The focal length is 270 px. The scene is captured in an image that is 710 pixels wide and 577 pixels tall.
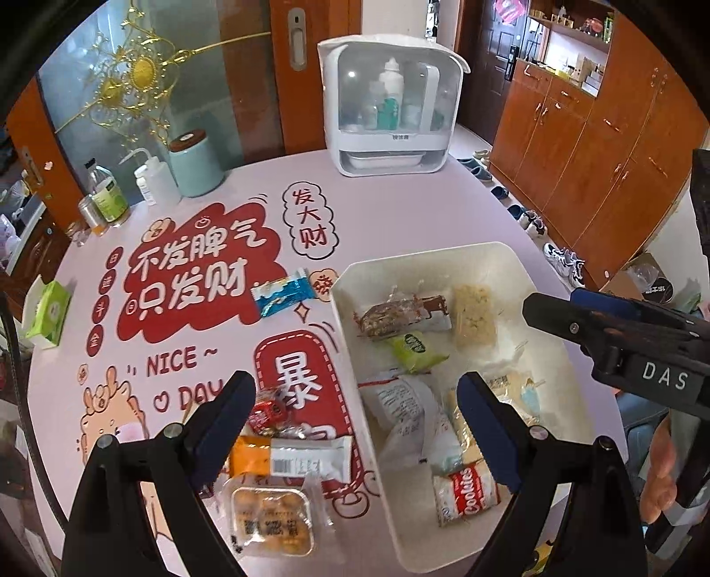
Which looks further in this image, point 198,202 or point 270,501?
point 198,202

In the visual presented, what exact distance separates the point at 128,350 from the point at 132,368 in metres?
0.035

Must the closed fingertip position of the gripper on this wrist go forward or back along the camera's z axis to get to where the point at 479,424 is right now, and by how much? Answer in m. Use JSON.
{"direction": "back", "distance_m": 0.045}

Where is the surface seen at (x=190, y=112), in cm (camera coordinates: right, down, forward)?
(-37.4, -43.5, 43.1)

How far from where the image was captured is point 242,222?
45.1 centimetres

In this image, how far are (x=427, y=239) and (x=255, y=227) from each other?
0.963ft

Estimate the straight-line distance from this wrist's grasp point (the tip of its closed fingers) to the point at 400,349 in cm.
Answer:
18.2

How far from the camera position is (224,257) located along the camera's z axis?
0.407m

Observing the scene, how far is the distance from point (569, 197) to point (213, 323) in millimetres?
1903

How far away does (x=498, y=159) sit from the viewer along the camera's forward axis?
1.717 metres

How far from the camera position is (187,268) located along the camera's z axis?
395mm

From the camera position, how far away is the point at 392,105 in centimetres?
41.2

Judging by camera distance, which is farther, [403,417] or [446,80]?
[446,80]

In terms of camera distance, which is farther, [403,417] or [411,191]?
[411,191]

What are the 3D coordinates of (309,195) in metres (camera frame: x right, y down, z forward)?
(-0.082, -0.200, 0.489)

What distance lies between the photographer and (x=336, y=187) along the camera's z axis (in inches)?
19.84

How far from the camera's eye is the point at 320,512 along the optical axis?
212mm

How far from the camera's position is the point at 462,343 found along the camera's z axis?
313 millimetres

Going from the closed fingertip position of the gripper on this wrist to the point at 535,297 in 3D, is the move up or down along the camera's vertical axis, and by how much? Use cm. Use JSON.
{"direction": "up", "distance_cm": 3.7}

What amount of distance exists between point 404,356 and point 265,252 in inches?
10.45

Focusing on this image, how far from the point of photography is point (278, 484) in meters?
0.220

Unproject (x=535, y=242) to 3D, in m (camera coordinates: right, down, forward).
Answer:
(1.188, -0.384, 1.460)

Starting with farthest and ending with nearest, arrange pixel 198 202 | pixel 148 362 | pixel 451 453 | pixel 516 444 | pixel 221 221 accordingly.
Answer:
pixel 198 202 → pixel 221 221 → pixel 148 362 → pixel 451 453 → pixel 516 444

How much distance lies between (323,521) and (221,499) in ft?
0.379

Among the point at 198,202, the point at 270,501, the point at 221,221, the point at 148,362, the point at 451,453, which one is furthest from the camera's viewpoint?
the point at 198,202

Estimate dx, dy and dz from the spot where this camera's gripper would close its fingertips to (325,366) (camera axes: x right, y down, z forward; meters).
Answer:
(-0.033, 0.043, 0.187)

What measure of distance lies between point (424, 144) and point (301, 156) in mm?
291
